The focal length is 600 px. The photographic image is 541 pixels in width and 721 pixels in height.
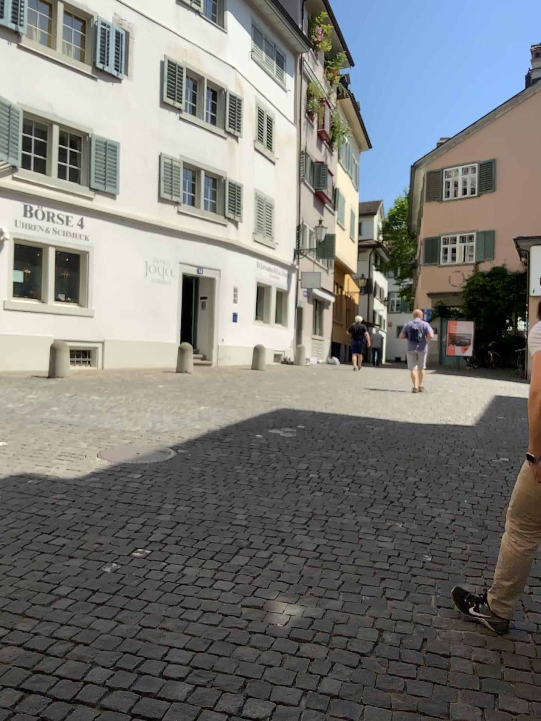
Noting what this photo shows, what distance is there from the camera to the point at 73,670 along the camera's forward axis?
2.37 meters

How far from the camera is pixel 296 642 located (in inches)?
103

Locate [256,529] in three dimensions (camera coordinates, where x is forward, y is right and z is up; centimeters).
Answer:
(395, -10, -112)

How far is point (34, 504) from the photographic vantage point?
4348 mm

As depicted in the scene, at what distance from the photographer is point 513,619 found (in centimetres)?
275

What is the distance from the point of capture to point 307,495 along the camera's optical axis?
472cm

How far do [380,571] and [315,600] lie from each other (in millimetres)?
512

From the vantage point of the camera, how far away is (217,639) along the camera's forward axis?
8.59 ft

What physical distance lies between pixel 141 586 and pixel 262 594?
622 mm

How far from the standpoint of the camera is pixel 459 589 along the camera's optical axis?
302cm

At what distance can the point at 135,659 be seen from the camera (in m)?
2.46

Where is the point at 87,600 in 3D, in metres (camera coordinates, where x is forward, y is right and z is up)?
(2.93, -0.89, -1.17)

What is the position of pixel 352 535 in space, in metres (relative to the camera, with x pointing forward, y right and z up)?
(3.89, 0.52, -1.14)

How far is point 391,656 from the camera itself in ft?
8.27
